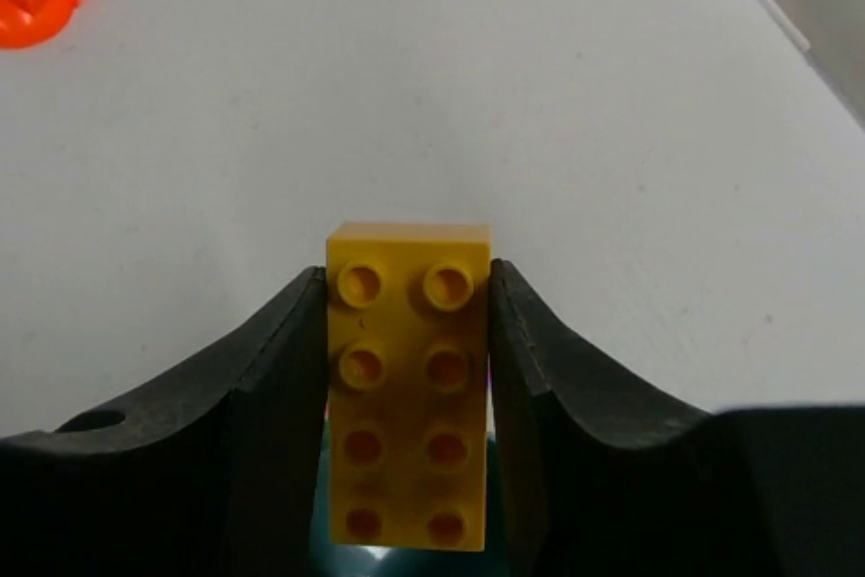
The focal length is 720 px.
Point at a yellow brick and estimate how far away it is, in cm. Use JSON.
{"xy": [407, 283], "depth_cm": 13.8}
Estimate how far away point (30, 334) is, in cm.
24.3
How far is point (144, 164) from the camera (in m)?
0.279
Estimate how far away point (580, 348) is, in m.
0.098
